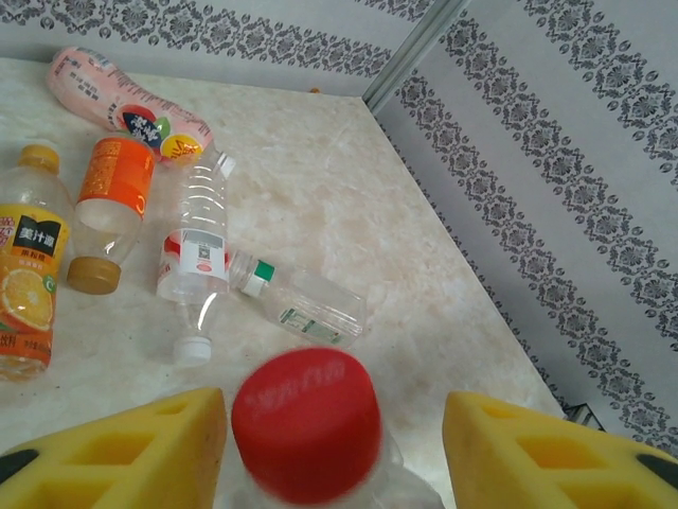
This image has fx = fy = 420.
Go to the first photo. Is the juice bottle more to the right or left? Left
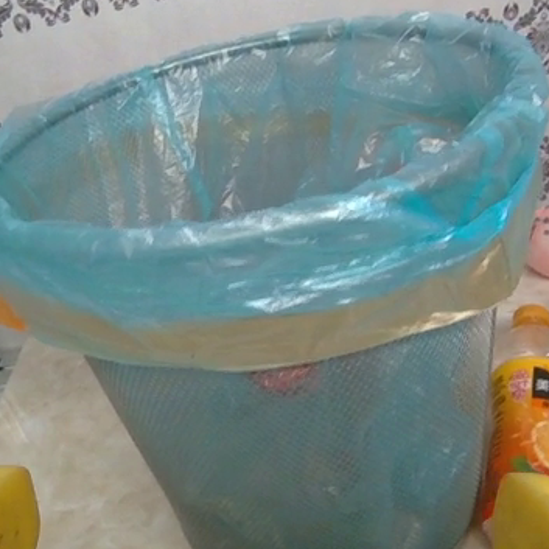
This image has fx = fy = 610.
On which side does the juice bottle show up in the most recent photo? Right
